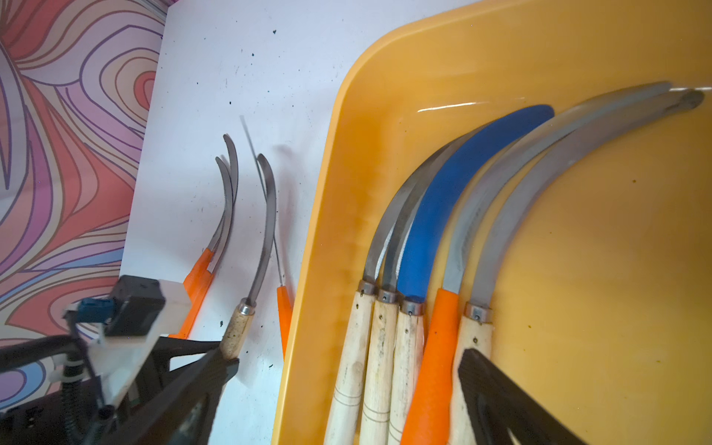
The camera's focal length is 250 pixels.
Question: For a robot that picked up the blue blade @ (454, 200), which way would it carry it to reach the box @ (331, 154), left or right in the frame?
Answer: left

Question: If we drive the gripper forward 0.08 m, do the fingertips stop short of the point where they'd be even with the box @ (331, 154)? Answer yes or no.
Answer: yes

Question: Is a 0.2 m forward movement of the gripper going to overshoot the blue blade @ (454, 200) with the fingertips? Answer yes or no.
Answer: yes

